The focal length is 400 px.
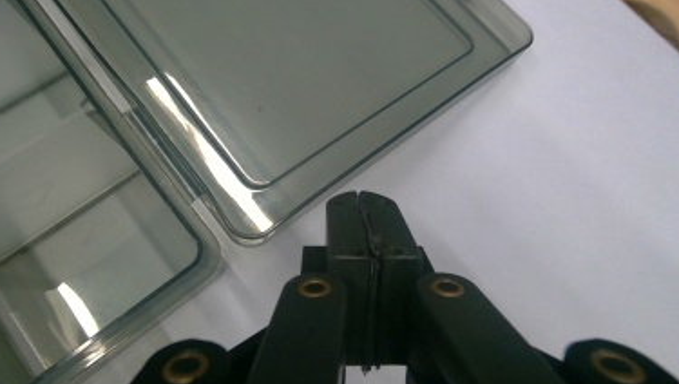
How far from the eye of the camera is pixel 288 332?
0.060m

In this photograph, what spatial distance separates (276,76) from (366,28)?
43 millimetres

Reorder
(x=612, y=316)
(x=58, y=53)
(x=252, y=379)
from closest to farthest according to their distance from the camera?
(x=252, y=379) < (x=58, y=53) < (x=612, y=316)

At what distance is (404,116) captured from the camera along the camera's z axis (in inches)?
5.97

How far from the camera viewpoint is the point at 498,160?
0.492ft

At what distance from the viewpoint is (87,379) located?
116mm

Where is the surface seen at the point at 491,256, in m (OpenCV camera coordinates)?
(0.053, 0.023, 0.139)

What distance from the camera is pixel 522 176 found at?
149mm

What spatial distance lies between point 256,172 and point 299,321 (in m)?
0.084

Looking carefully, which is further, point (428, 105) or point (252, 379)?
point (428, 105)

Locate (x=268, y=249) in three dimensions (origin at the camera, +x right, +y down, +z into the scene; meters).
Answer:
(-0.024, 0.020, 0.134)

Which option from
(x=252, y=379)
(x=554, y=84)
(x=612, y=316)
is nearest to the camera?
(x=252, y=379)

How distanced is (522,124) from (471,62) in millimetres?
32

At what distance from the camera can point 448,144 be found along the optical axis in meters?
0.150

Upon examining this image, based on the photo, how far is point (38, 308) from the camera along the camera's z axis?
0.119 meters

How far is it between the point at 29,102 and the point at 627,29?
24.0 centimetres

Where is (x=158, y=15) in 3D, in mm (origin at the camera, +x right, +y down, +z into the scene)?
(-71, -69, 152)

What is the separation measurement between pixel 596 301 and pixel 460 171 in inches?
2.54

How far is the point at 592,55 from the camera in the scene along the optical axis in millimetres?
168

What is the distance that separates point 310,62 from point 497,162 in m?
0.080

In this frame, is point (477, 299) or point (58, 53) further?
point (58, 53)

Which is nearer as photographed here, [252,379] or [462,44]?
[252,379]

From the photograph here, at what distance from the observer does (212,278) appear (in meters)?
0.128
